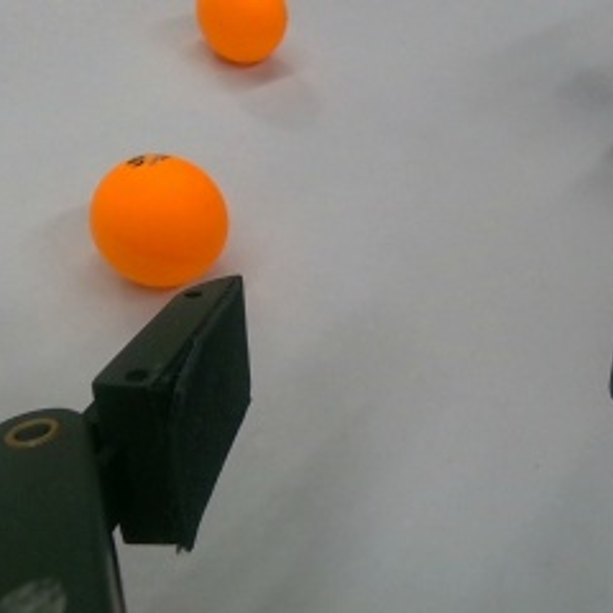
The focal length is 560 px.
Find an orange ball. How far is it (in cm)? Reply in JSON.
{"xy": [159, 213], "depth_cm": 15.4}
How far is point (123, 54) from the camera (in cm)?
24.1
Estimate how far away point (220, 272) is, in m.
0.19
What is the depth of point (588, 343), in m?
0.22
